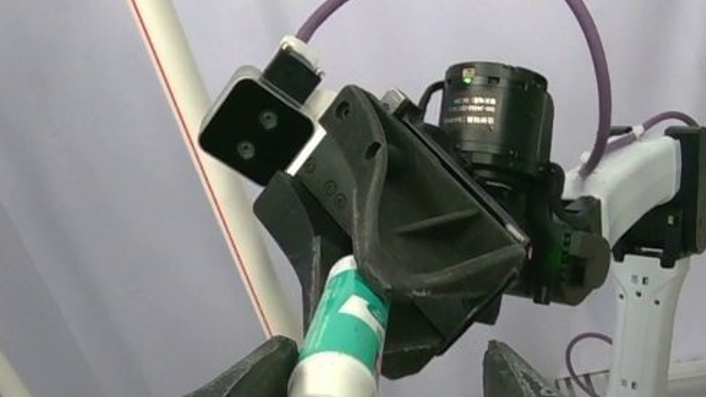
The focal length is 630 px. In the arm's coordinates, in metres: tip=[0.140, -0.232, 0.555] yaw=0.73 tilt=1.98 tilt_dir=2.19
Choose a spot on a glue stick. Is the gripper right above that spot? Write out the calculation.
Glue stick: pixel (337, 360)
Spot straight below the gripper: (390, 349)
Gap right in the picture ≈ -0.008 m
Gap up in the picture ≈ -0.017 m
Picture right, in the arm's axes = (cos(yaw), sin(yaw)) = (cos(0.73), sin(0.73)) = (0.745, 0.667)
Picture up, in the arm's axes = (-sin(yaw), cos(yaw)) = (-0.667, 0.745)
Move = gap right * picture right + gap up * picture up = -0.008 * (0.745, 0.667) + (-0.017) * (-0.667, 0.745) = (0.005, -0.018) m
Goal = tip + move = (0.140, -0.232) + (0.005, -0.018) = (0.145, -0.250) m
Distance to move = sqrt(0.005^2 + (-0.018)^2) = 0.019 m
Lined up (within 0.02 m)? 0.019 < 0.02, so yes
